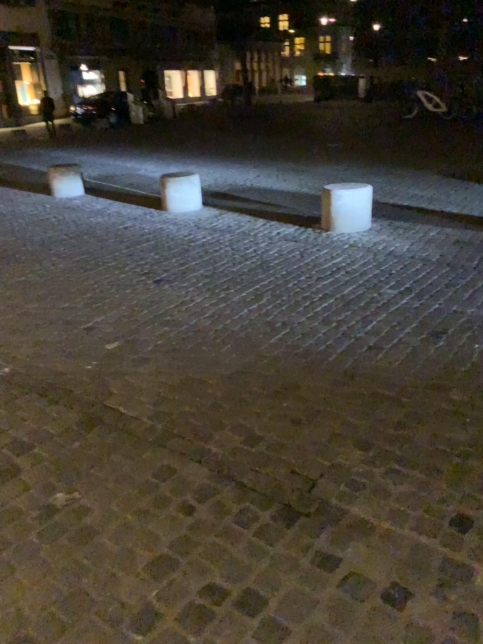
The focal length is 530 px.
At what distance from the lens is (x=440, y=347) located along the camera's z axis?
2.96 m

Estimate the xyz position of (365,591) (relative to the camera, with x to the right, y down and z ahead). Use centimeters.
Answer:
(37, 83, 160)

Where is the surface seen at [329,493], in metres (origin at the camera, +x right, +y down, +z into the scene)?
(0.33, 0.67, 2.00)

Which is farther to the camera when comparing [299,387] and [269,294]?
[269,294]

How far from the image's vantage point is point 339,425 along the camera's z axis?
238cm

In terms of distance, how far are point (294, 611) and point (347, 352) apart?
1.63 metres

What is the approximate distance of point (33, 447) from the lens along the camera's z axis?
7.60 ft

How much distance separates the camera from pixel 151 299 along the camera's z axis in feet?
12.6

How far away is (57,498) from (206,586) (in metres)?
0.71

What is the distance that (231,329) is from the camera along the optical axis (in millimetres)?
3312

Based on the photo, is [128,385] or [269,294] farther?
[269,294]

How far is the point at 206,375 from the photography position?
283 centimetres

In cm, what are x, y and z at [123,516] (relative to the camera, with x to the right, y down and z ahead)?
(-42, 72, 192)

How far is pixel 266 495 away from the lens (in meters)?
2.00

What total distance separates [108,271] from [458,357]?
9.32ft

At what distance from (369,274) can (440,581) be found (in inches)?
110

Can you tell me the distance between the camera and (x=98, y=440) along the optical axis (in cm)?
236

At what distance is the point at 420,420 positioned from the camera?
2.37m

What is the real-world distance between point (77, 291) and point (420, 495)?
295 cm

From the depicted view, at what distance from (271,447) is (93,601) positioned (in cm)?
93

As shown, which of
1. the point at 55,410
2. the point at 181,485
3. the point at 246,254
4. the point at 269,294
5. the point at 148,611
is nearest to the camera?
the point at 148,611

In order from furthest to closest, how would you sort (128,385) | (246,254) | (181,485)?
(246,254) → (128,385) → (181,485)
